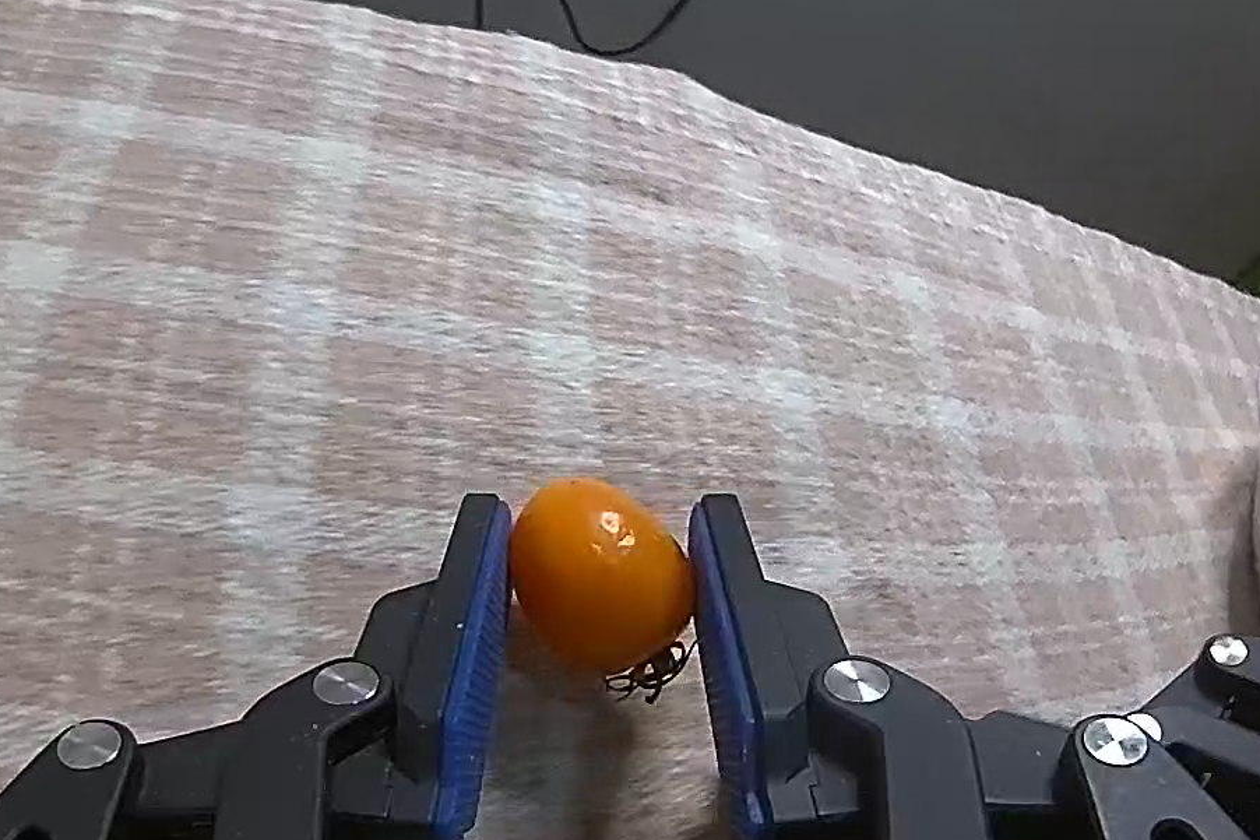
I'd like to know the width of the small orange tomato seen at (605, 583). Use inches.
Maybe 1.1 in.
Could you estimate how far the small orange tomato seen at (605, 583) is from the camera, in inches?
Close to 4.3 in.
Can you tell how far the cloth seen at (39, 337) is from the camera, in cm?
It's roughly 11.8 cm from the lens.
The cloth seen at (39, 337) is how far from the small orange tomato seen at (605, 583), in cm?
It's about 9.7 cm.
